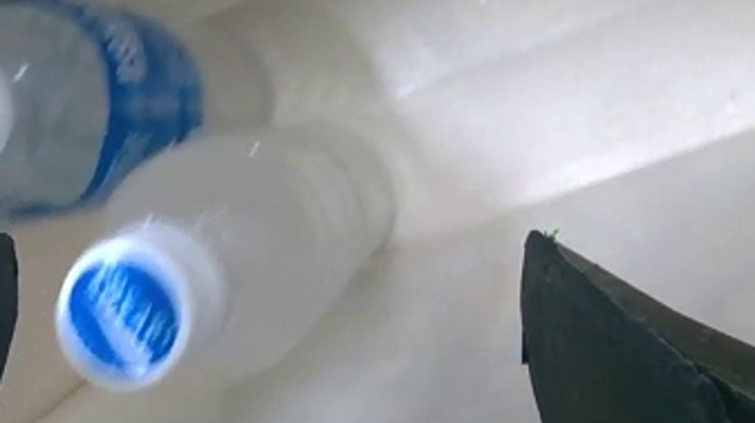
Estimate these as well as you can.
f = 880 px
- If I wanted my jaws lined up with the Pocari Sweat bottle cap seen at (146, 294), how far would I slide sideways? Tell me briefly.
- Around 0.024 meters left.
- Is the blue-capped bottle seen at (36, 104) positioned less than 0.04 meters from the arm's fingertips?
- no
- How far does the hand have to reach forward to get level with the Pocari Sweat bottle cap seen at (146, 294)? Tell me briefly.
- About 0.009 meters.
